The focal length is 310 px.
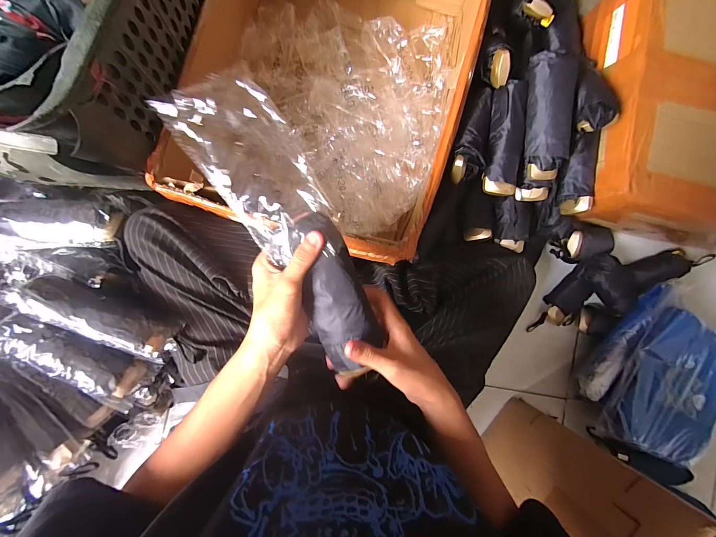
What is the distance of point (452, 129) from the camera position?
451 mm

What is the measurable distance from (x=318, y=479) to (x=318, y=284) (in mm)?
172

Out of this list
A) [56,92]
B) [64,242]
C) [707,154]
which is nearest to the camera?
[56,92]

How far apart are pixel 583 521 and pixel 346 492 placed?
1.173ft

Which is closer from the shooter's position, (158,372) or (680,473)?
(158,372)

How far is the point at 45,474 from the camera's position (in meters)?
0.404

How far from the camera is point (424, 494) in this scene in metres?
0.255

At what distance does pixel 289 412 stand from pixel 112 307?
0.282 m

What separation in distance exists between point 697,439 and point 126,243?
1.061 metres

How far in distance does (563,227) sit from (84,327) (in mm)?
756

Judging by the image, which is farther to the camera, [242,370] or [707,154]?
[707,154]

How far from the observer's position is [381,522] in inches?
9.18

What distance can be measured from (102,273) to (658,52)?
2.869 ft

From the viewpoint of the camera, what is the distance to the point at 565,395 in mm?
673

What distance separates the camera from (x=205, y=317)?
0.452 metres

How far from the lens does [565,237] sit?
22.65 inches

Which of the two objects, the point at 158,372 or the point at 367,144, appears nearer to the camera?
the point at 158,372

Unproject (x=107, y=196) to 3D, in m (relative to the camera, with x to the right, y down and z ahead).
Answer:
(-0.398, -0.115, 0.497)

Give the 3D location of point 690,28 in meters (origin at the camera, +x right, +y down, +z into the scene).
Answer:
(0.560, -0.404, 0.524)

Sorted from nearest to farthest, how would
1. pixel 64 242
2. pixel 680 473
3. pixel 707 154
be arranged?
pixel 64 242
pixel 707 154
pixel 680 473

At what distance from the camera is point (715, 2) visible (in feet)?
1.611

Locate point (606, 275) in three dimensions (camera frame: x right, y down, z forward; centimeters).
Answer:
(46.3, 1.3, 58.1)

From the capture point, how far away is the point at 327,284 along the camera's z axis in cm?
30.3
